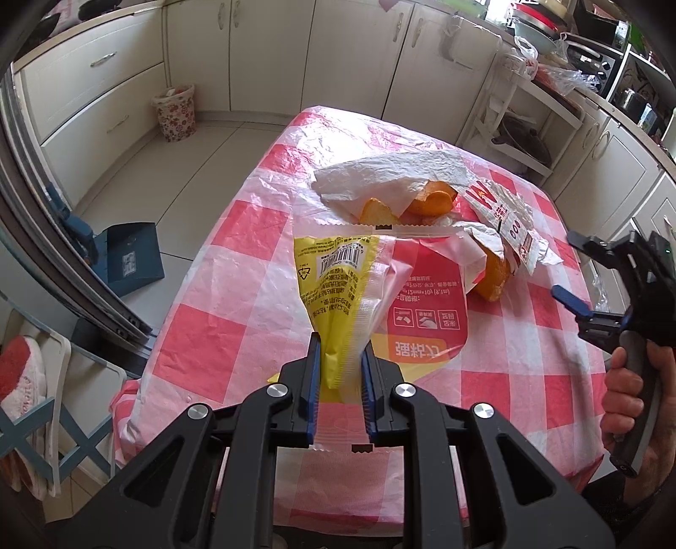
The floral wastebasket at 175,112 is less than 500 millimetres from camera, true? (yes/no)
No.

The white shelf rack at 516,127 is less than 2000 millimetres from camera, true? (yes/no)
Yes.

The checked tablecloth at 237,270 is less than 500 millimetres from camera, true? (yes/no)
Yes.

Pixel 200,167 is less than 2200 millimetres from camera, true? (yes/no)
Yes.

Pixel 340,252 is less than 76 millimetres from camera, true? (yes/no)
No.

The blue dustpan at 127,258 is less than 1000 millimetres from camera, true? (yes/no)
Yes.

